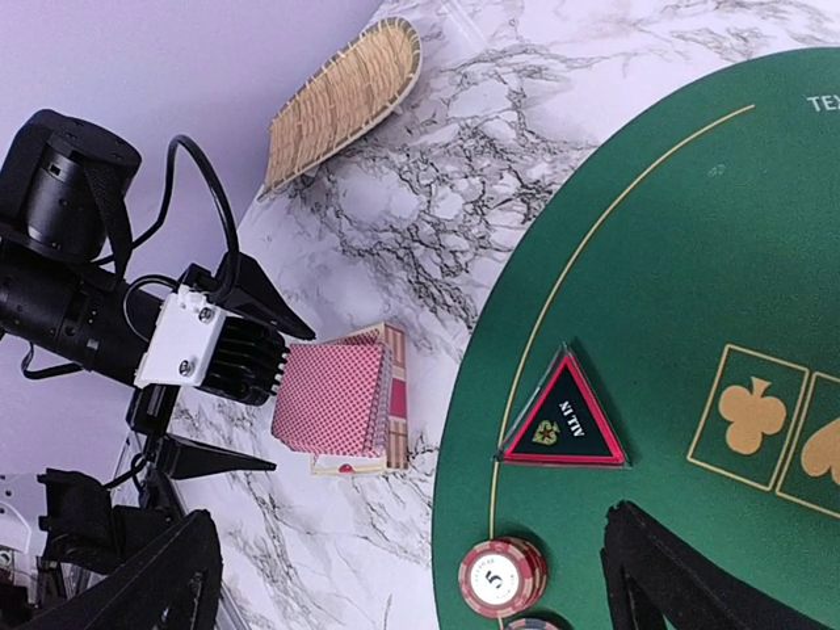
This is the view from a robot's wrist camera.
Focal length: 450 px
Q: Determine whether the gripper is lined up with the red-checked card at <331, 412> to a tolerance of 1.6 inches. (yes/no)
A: No.
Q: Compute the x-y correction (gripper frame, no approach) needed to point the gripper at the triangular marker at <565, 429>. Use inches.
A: 2.9 inches to the right and 2.1 inches down.
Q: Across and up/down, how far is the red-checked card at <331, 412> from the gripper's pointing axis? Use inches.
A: 1.8 inches to the left and 3.1 inches down.
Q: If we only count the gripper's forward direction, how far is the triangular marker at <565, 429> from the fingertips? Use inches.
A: 3.8 inches.
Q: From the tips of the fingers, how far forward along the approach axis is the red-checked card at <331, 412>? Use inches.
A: 5.8 inches.
